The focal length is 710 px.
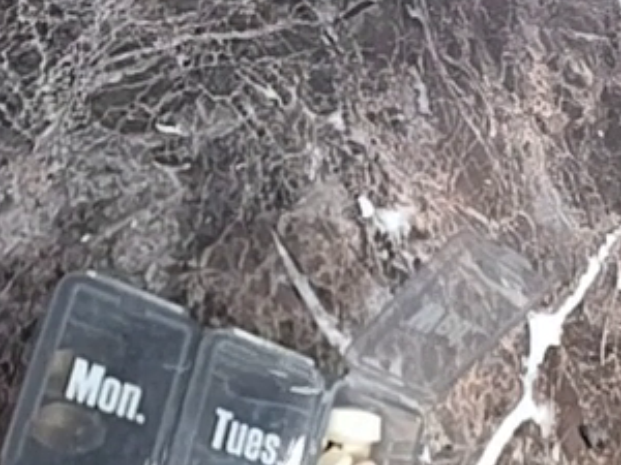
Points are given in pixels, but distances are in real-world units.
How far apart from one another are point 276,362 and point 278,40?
0.312 ft

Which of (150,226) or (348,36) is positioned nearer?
(150,226)

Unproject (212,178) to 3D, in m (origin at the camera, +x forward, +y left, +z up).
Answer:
(0.165, 0.023, 0.013)

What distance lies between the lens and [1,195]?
136mm

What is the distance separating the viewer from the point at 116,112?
15.7 centimetres

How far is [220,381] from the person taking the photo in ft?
0.415

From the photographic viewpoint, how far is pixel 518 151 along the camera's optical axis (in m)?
0.235

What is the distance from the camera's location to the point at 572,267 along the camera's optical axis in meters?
0.235

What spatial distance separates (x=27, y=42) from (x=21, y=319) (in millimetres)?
64

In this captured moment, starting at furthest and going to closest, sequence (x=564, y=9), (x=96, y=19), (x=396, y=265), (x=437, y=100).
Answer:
1. (x=564, y=9)
2. (x=437, y=100)
3. (x=396, y=265)
4. (x=96, y=19)

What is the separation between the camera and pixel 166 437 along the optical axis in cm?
11.8

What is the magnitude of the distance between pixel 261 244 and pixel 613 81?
20.6 centimetres

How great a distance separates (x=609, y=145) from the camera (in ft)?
0.900

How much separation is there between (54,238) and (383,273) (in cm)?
8.6

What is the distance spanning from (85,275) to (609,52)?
26.9cm

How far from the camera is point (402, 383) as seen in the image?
17.4cm

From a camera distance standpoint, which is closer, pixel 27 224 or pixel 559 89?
pixel 27 224

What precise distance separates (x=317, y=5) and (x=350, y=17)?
12mm

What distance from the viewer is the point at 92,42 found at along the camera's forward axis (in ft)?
0.520

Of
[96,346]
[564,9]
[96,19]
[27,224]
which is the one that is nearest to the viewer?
[96,346]

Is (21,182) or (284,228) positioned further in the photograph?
(284,228)

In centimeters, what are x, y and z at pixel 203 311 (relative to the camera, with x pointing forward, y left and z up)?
(15.4, 2.3, -1.7)

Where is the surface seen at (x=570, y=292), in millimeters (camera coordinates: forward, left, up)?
(231, -89, -18)
